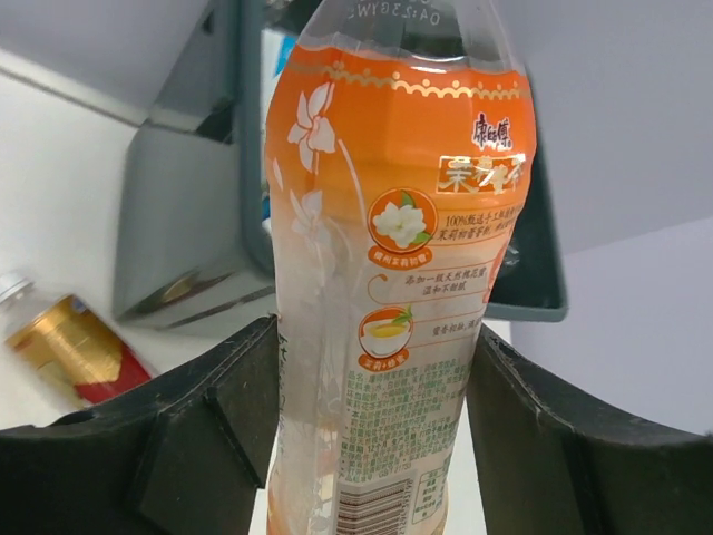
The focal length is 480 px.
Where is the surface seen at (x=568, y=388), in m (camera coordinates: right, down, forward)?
(0.040, 0.023, 0.087)

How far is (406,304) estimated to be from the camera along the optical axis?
0.350 ft

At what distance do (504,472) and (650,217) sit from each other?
0.85 m

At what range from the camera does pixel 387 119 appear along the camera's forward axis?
0.296ft

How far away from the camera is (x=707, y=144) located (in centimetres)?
59.6

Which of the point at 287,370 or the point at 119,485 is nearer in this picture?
the point at 119,485

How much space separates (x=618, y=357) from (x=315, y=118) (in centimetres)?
89.4

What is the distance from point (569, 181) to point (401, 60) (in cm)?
69.0

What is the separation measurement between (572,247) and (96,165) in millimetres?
806

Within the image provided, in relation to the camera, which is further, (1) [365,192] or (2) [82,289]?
(2) [82,289]

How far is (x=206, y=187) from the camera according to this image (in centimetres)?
29.8

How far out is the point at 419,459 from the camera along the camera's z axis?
131 millimetres

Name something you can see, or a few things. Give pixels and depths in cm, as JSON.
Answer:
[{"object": "bottle", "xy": [389, 256], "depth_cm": 10.0}, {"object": "bin", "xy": [183, 223], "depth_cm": 33.6}]

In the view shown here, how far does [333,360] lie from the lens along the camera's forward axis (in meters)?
0.12

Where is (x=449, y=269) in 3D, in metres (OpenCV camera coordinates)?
(0.020, 0.000, 0.104)

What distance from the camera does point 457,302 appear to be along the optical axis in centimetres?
11.0

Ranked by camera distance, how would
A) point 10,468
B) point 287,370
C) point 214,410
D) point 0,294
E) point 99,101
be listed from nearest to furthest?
point 10,468 → point 214,410 → point 287,370 → point 0,294 → point 99,101

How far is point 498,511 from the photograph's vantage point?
94mm
